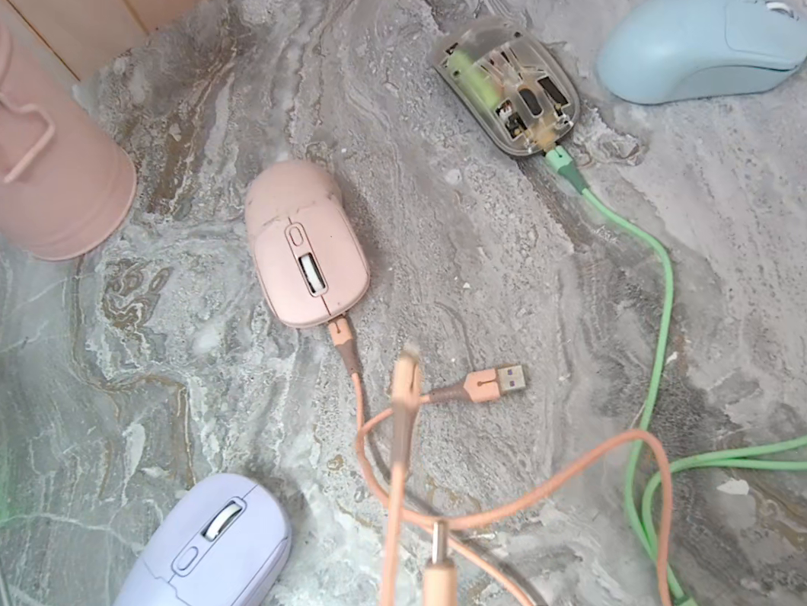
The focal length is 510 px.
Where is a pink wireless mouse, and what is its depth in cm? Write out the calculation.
Location: (307, 253)
Edges: (253, 259), (350, 226)
Size in pixels = sqrt((350 - 253)^2 + (259 - 226)^2) = 102 px
Actual size: about 5.4 cm
Distance = focal length * actual size / size in pixels = 510 * 5.4 / 102 = 27.0 cm
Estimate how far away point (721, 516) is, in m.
0.228
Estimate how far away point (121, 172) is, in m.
0.338
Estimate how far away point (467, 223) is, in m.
0.299
